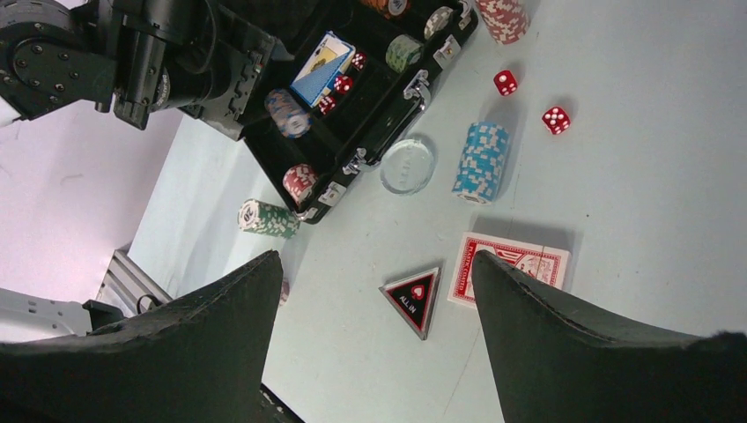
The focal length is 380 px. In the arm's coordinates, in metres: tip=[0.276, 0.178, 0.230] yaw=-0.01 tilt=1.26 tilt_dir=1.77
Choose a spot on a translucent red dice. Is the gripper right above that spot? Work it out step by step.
Translucent red dice: at (556, 119)
Where the gripper would land: (520, 298)
Error right in the picture ≈ 0.053 m
Error up in the picture ≈ 0.148 m
Picture right, in the arm's axes = (cos(yaw), sin(yaw)) = (cos(-0.01), sin(-0.01)) = (1.000, -0.010)
Picture up, in the arm's axes = (-sin(yaw), cos(yaw)) = (0.010, 1.000)
Move = error right × picture right + error up × picture up = 0.053 × (1.000, -0.010) + 0.148 × (0.010, 1.000) = (0.054, 0.147) m
New position = tip + move = (0.276, 0.178) + (0.054, 0.147) = (0.330, 0.325) m
Distance to move = √(0.054² + 0.147²) = 0.157 m
Lined up (within 0.02 m)? 0.157 ≥ 0.02, so no
